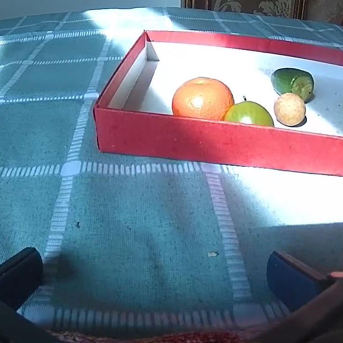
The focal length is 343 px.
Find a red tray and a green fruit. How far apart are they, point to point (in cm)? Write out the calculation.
Red tray: pixel (256, 149), depth: about 20.1 cm
Green fruit: pixel (249, 113), depth: about 20.6 cm
Gap across the image: about 2.3 cm
Depth gap = 20.6 - 20.1 = 0.5 cm
Distance = sqrt(gap across the image^2 + depth gap^2) = sqrt(2.3^2 + 0.5^2) = 2.4 cm
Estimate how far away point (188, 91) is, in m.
0.226
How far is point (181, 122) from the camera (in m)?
0.197
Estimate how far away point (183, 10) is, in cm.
57.6
